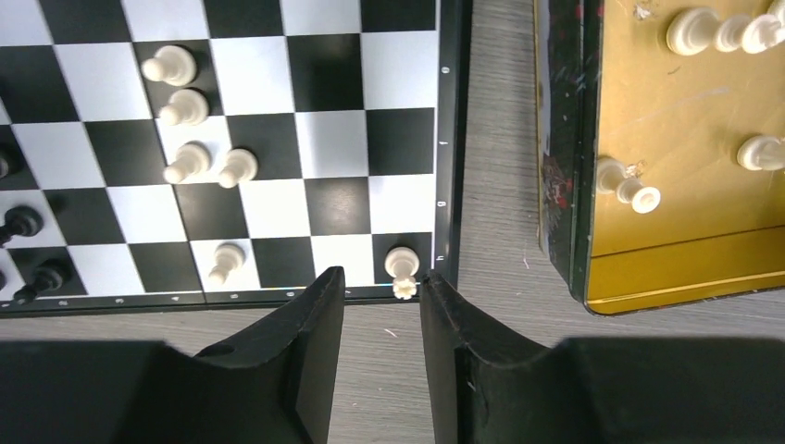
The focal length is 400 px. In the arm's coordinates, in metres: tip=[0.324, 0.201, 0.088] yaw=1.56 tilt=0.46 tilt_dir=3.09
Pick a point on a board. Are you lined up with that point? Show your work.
Board: at (330, 79)
Going straight down, the gripper lands at: (378, 215)
Offset right in the picture ~ -0.021 m
Offset up in the picture ~ 0.066 m
Picture right, in the arm's axes = (cos(yaw), sin(yaw)) = (cos(1.56), sin(1.56)) = (0.011, 1.000)
Picture up, in the arm's axes = (-sin(yaw), cos(yaw)) = (-1.000, 0.011)
Move = offset right * picture right + offset up * picture up = -0.021 * (0.011, 1.000) + 0.066 * (-1.000, 0.011) = (-0.066, -0.020) m
Goal = tip + move = (0.324, 0.201) + (-0.066, -0.020) = (0.258, 0.181) m
Length of the move = sqrt((-0.066)**2 + (-0.020)**2) = 0.069 m
Lined up (within 0.02 m)? 0.069 >= 0.02, so no
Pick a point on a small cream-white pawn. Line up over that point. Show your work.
Small cream-white pawn: at (402, 261)
Going straight down, the gripper lands at: (378, 215)
Offset right in the picture ~ 0.012 m
Offset up in the picture ~ -0.023 m
Picture right, in the arm's axes = (cos(yaw), sin(yaw)) = (cos(1.56), sin(1.56)) = (0.011, 1.000)
Picture up, in the arm's axes = (-sin(yaw), cos(yaw)) = (-1.000, 0.011)
Move = offset right * picture right + offset up * picture up = 0.012 * (0.011, 1.000) + (-0.023) * (-1.000, 0.011) = (0.023, 0.012) m
Goal = tip + move = (0.324, 0.201) + (0.023, 0.012) = (0.347, 0.213) m
Length of the move = sqrt(0.023**2 + 0.012**2) = 0.026 m
Lined up already (within 0.02 m)? 0.026 >= 0.02, so no
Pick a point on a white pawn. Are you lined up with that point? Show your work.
White pawn: at (170, 68)
Going straight down, the gripper lands at: (378, 215)
Offset right in the picture ~ -0.085 m
Offset up in the picture ~ 0.070 m
Picture right, in the arm's axes = (cos(yaw), sin(yaw)) = (cos(1.56), sin(1.56)) = (0.011, 1.000)
Picture up, in the arm's axes = (-sin(yaw), cos(yaw)) = (-1.000, 0.011)
Move = offset right * picture right + offset up * picture up = -0.085 * (0.011, 1.000) + 0.070 * (-1.000, 0.011) = (-0.071, -0.084) m
Goal = tip + move = (0.324, 0.201) + (-0.071, -0.084) = (0.253, 0.117) m
Length of the move = sqrt((-0.071)**2 + (-0.084)**2) = 0.110 m
Lined up (within 0.02 m)? 0.110 >= 0.02, so no
